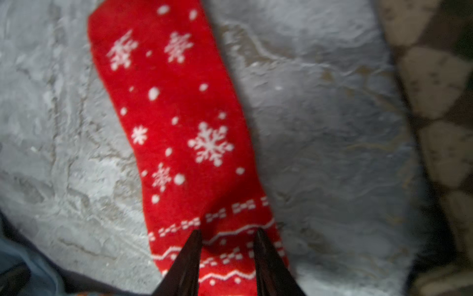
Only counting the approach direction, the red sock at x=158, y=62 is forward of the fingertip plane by 46 millimeters.
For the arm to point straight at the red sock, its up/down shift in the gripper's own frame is 85 millimeters up.
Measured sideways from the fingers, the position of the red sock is 44 millimeters to the left.
